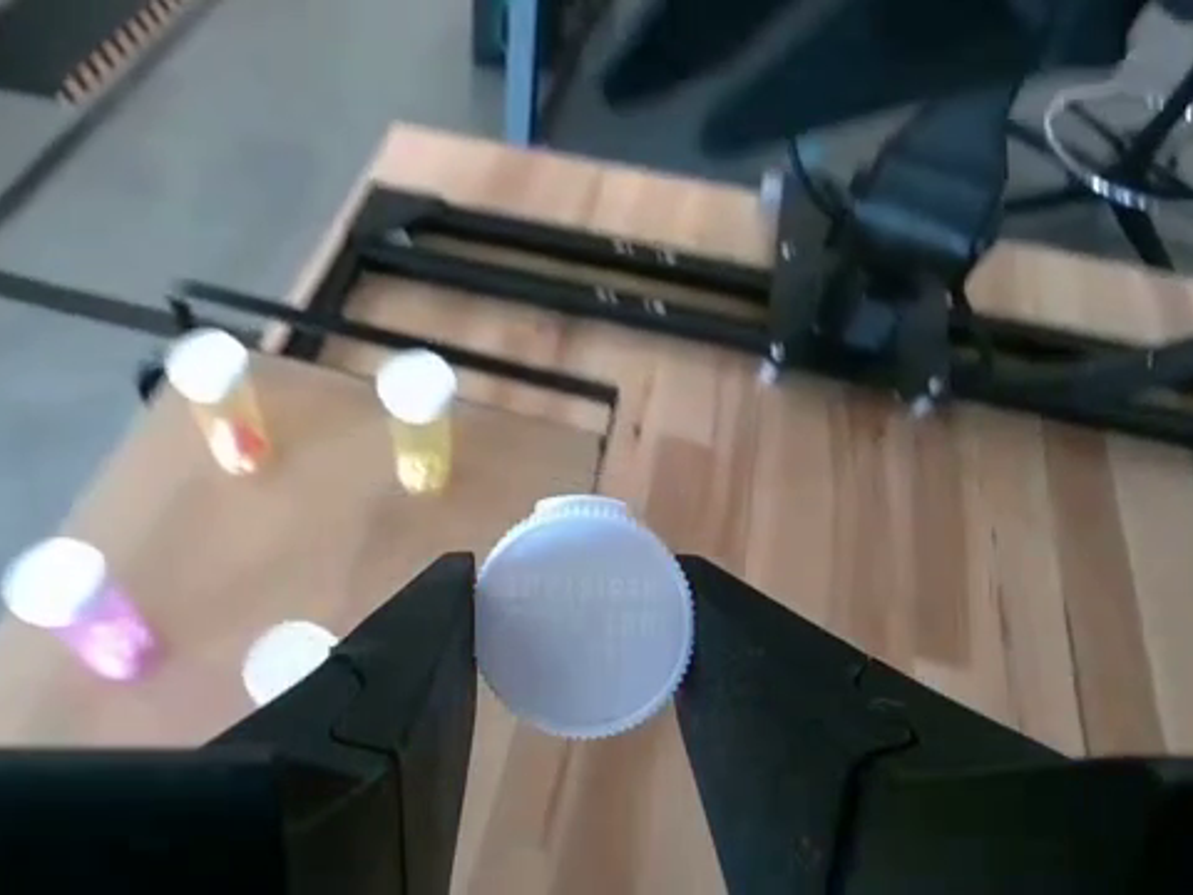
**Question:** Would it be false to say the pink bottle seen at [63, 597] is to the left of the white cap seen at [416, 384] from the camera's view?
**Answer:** No.

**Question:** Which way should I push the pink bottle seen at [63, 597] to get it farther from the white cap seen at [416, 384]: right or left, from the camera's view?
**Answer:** Left.

